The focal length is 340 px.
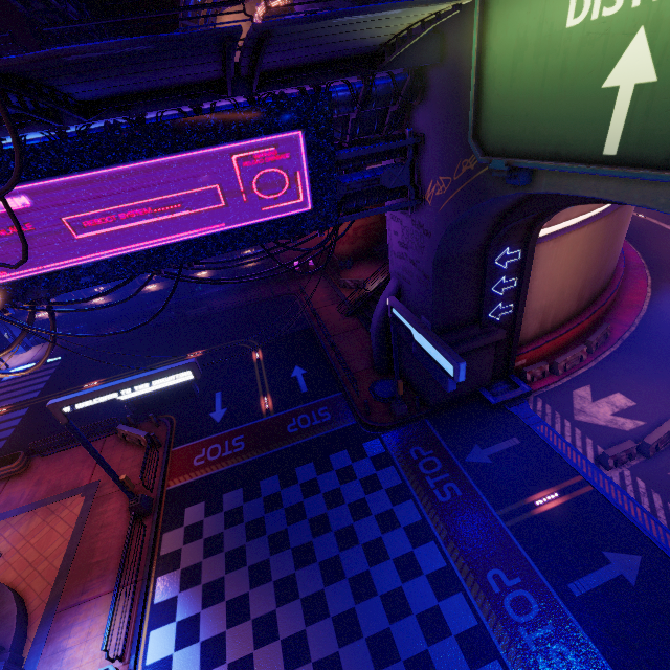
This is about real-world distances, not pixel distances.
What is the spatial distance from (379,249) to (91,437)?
29856 millimetres

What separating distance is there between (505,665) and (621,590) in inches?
185

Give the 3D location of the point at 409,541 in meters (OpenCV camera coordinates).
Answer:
(2.98, 8.23, 13.33)

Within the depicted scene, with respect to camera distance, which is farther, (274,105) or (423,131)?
(423,131)

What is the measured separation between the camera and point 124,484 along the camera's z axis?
14992mm

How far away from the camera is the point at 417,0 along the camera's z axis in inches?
228

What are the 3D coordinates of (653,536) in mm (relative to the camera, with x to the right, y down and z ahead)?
(11545, 7299, 12133)

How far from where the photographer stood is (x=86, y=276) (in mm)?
11227

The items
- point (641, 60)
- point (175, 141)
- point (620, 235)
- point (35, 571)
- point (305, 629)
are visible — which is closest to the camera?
point (641, 60)

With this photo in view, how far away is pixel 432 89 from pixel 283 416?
17059mm

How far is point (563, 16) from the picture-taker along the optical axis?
6.07 meters

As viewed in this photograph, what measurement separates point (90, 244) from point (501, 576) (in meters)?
17.8

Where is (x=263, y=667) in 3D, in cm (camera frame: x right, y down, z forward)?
(-234, 1084, 1092)

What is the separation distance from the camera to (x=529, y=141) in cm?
749

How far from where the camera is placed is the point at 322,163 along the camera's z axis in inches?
436

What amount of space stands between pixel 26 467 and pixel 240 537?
1476 cm

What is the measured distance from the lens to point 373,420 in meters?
18.5

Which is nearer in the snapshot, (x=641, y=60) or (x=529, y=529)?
(x=641, y=60)

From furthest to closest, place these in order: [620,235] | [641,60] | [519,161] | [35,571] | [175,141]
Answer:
1. [620,235]
2. [35,571]
3. [175,141]
4. [519,161]
5. [641,60]

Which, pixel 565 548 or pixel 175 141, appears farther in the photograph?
pixel 565 548

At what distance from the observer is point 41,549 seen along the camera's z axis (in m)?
15.3

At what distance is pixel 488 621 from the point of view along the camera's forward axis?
10984 millimetres

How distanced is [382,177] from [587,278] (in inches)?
609
